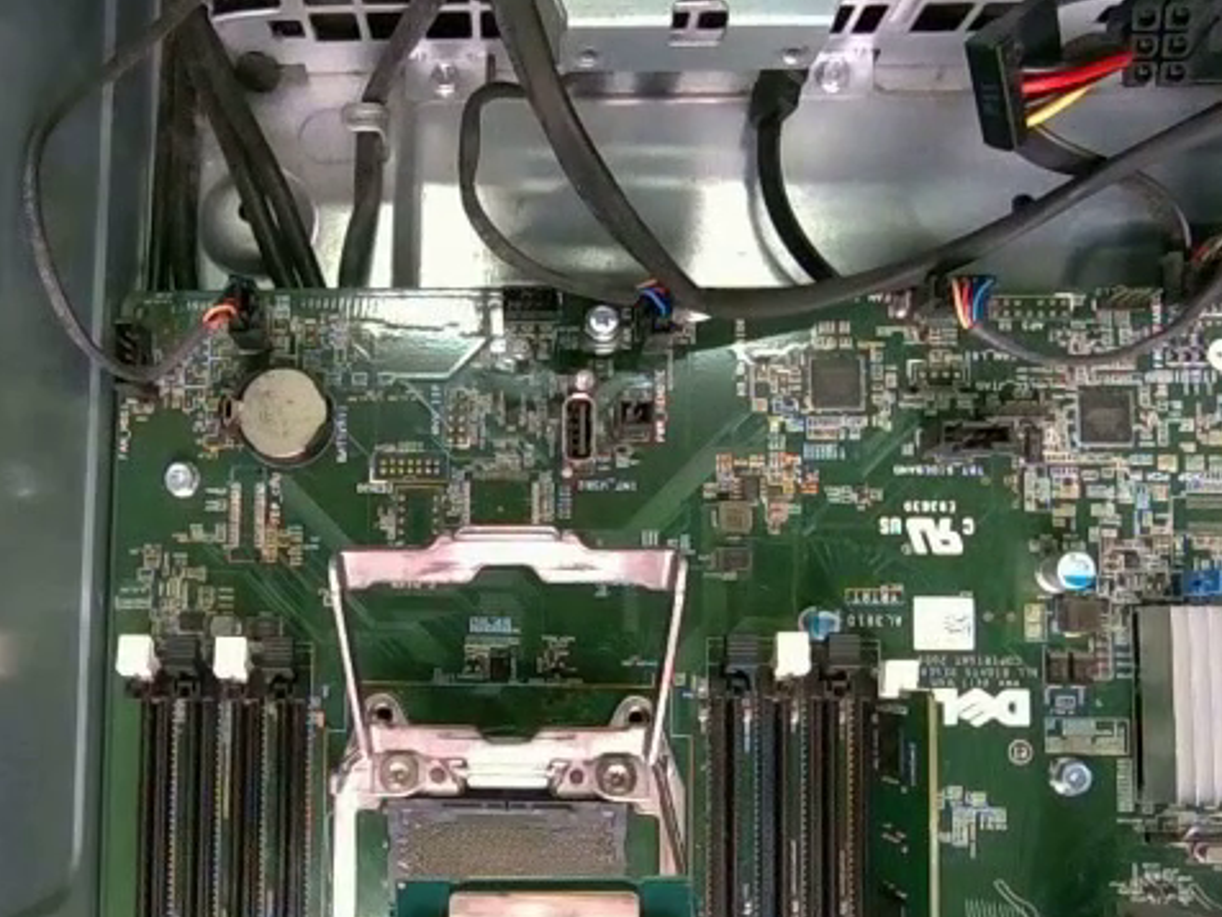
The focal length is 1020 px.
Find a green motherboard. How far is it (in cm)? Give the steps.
Location: (922, 530)
Endpoints: (110, 718), (1139, 744)
Size in pixels = √((1139 − 110)² + (744 − 718)²) = 1029 px
Physical size ≈ 22.4 cm
Distance from the camera = focal length × physical size / size in pixels = 1020 × 22.4 / 1029 = 22.2 cm
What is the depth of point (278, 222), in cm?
24.5
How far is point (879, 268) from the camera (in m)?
0.22
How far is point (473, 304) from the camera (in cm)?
23.0
